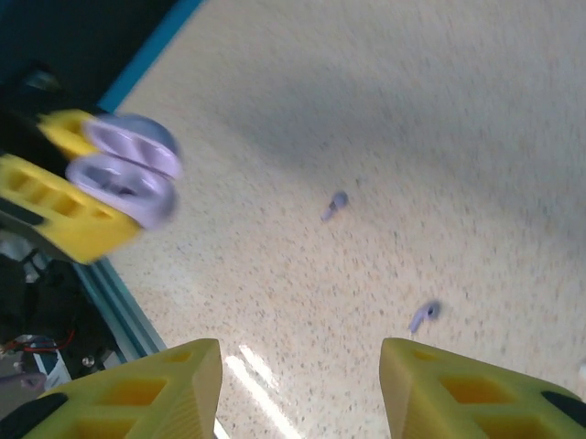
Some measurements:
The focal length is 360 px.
How wide is the lid at (133, 137), so I know how far to open the claw?
A) 2 cm
B) 4 cm

A) 2 cm

Report the depth value at the lid at (133, 137).
A) 16 cm
B) 32 cm

A) 16 cm

